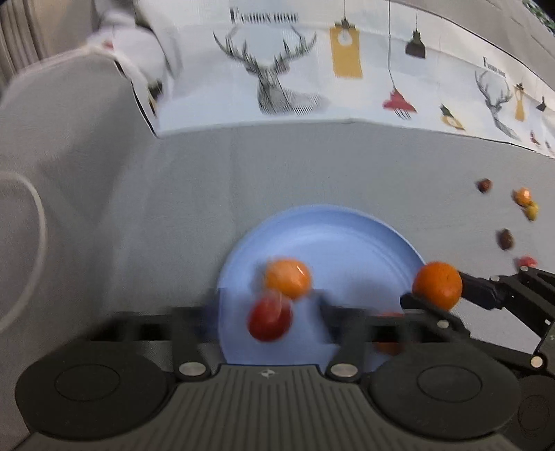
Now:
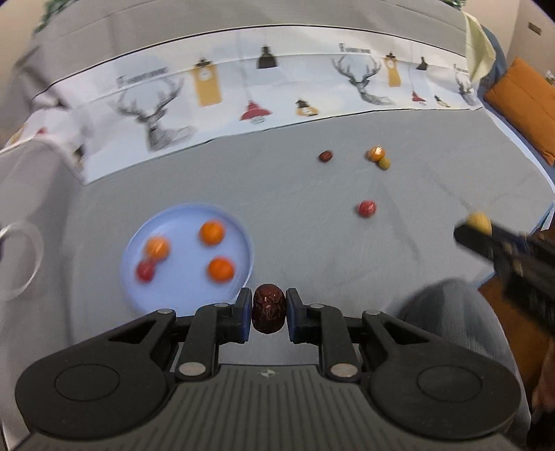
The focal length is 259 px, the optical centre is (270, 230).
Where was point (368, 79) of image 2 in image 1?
[501, 105]
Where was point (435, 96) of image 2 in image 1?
[546, 142]
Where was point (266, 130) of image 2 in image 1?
[412, 129]
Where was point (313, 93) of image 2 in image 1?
[454, 102]
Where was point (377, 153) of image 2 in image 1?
[526, 196]
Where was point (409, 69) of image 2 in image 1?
[530, 105]
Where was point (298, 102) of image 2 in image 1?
[442, 108]
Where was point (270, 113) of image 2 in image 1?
[414, 110]
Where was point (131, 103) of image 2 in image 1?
[242, 45]
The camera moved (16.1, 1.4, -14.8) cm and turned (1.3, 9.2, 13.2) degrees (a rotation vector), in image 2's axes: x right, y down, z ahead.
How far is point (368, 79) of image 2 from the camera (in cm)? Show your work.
In image 1: (501, 105)
Lens distortion: too large to triangulate
Depth ≈ 69.0 cm
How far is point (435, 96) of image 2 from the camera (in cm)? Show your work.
In image 1: (546, 142)
Lens distortion: too large to triangulate
Depth ≈ 76.9 cm
